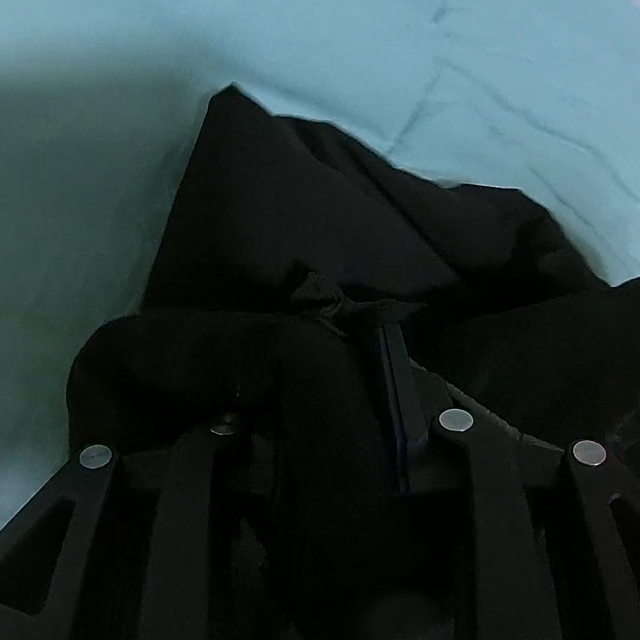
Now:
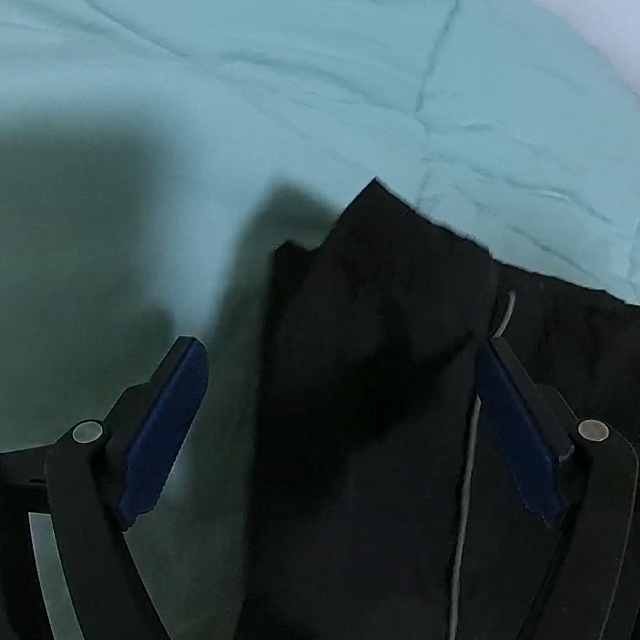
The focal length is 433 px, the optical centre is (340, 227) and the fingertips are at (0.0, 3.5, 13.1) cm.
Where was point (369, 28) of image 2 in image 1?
out of view
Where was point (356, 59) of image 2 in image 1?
out of view
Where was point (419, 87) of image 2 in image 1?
out of view
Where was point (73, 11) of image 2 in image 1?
out of view
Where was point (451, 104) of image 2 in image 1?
[478, 23]
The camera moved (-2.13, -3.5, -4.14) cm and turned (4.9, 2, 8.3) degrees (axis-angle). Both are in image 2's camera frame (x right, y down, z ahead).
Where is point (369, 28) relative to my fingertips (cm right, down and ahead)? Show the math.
Same point in image 1: out of view, so can't triangulate
Estimated depth ≈ 28.2 cm
Right of the camera ≈ 2.0 cm
Down from the camera ≈ -14.0 cm
Offset = (right, down, depth) - fingertips = (2.0, -14.0, 28.2) - (0.0, 3.5, 13.1) = (2.0, -17.5, 15.1) cm
Is that point where the fingertips would close? no
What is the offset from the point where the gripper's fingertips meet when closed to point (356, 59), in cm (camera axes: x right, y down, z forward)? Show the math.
Same point in image 1: out of view, so can't triangulate
Estimated depth ≈ 27.1 cm
Right of the camera ≈ 1.1 cm
Down from the camera ≈ -11.1 cm
Offset = (right, down, depth) - fingertips = (1.1, -11.1, 27.1) - (0.0, 3.5, 13.1) = (1.1, -14.6, 14.0) cm
Is that point where the fingertips would close? no
